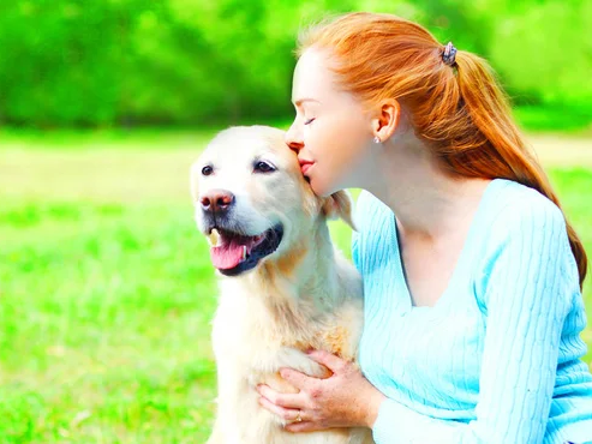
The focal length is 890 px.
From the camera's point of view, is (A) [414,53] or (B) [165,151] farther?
(B) [165,151]

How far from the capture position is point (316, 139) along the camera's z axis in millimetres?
2511

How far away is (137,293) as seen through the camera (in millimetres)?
6174

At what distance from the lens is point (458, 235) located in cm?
256

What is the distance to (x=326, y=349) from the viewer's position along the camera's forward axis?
274cm

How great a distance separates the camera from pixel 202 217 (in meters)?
2.52

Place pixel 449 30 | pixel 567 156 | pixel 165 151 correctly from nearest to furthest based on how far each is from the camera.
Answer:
1. pixel 567 156
2. pixel 165 151
3. pixel 449 30

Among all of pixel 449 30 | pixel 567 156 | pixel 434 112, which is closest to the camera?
pixel 434 112

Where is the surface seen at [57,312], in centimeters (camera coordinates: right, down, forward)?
(-158, 60, 594)

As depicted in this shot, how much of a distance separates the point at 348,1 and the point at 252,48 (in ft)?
16.8

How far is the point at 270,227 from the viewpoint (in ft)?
8.56

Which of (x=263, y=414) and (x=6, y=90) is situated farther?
(x=6, y=90)

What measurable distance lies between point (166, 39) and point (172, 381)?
21.8m

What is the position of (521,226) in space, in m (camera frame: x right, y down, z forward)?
(0.57, 0.01, 2.23)

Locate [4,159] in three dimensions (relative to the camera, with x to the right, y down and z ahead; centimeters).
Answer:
(-566, -122, 1744)

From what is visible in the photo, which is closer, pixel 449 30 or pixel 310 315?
pixel 310 315

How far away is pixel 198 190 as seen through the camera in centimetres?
275

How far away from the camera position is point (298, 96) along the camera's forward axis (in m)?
2.57

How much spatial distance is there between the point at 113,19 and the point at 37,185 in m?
13.1

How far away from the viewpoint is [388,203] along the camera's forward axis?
2650 millimetres

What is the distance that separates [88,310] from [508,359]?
4177mm

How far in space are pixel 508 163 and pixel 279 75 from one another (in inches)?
909

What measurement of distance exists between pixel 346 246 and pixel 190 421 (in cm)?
321
